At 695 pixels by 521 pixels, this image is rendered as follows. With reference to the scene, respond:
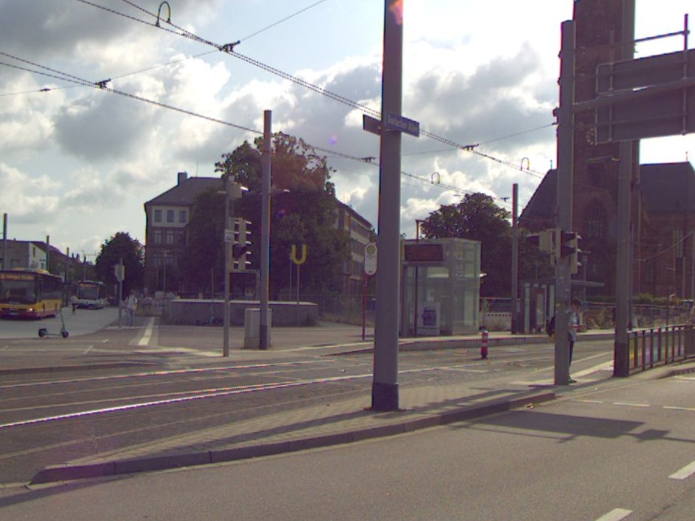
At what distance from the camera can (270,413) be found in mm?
10585

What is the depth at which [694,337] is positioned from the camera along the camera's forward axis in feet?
81.3

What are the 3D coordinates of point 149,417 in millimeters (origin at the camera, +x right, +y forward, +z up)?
(-2484, 9757, -1892)

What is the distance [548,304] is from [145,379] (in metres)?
34.4

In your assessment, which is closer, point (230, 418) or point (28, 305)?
point (230, 418)

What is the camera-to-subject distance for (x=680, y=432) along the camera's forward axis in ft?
32.3

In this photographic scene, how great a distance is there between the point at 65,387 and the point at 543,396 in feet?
24.8

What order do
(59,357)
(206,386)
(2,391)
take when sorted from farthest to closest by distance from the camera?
(59,357) > (206,386) > (2,391)

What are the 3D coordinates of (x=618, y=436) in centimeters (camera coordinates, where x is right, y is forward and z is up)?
(294, 935, -188)

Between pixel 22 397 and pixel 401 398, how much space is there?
17.5ft

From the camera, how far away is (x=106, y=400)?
11.1 meters

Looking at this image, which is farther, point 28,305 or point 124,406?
point 28,305

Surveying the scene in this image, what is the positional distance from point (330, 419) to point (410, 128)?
4.37m

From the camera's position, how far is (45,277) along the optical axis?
143 ft

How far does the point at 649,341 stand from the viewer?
20646mm

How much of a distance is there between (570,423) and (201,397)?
17.0ft

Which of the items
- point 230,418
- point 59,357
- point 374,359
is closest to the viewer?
point 230,418

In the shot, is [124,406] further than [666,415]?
No

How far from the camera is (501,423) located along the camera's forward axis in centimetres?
1016

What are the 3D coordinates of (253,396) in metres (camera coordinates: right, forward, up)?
(-1.46, 12.15, -2.01)

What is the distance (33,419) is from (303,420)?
10.6 ft

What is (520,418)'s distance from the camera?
34.6ft

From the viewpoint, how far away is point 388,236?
3061 centimetres
